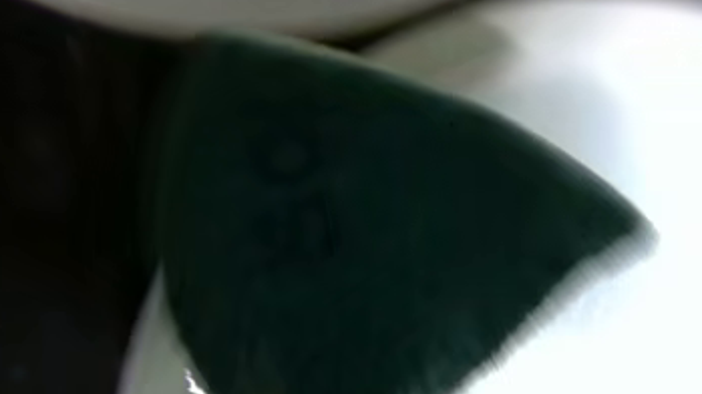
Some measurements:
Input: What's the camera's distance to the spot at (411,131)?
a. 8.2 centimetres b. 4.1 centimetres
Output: a. 8.2 centimetres
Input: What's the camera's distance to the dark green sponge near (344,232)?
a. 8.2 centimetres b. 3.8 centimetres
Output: a. 8.2 centimetres
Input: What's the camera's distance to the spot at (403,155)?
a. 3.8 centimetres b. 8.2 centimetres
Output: b. 8.2 centimetres
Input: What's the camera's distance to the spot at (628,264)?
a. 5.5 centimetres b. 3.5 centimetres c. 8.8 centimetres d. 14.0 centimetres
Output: d. 14.0 centimetres
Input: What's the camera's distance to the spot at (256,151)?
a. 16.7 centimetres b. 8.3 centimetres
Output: b. 8.3 centimetres
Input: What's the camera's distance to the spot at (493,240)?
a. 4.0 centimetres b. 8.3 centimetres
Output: b. 8.3 centimetres
